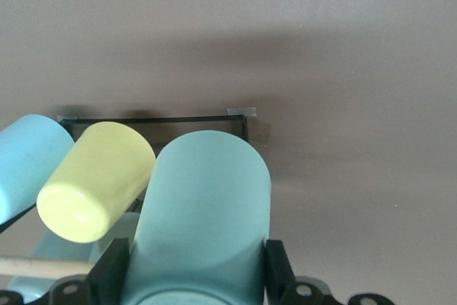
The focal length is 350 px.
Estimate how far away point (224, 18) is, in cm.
33.7
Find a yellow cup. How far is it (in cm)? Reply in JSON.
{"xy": [100, 183], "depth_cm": 25.2}
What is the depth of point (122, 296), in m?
0.131
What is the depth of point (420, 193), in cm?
36.6
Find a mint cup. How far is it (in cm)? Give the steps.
Location: (201, 210)
Edge pixels: (135, 234), (265, 242)
Size in the image = sqrt((265 - 135)**2 + (242 - 234)**2) = 130 px
True size ~ 5.7 cm
Distance from the camera = focal length * true size / size in the image = 350 * 5.7 / 130 = 15.3 cm
